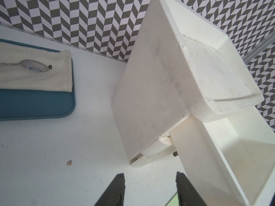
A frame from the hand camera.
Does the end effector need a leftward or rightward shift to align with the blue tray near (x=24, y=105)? Left
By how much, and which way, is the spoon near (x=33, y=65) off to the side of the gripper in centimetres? Left 29.5 cm
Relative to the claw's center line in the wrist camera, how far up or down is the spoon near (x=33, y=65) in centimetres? Up 4.9 cm
